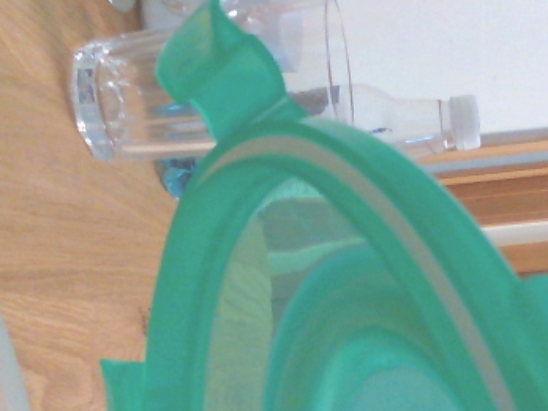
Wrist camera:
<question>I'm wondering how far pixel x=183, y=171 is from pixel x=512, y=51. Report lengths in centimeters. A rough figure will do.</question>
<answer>43 centimeters.</answer>
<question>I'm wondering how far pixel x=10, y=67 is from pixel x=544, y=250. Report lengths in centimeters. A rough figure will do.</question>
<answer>192 centimeters.</answer>
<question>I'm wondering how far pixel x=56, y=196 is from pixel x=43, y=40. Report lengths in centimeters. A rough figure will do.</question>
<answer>8 centimeters.</answer>
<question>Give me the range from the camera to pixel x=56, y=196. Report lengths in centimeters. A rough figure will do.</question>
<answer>47 centimeters.</answer>
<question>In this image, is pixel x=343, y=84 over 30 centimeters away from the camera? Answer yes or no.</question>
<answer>Yes.</answer>
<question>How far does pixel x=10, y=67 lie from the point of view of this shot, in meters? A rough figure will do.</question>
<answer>0.44 meters.</answer>
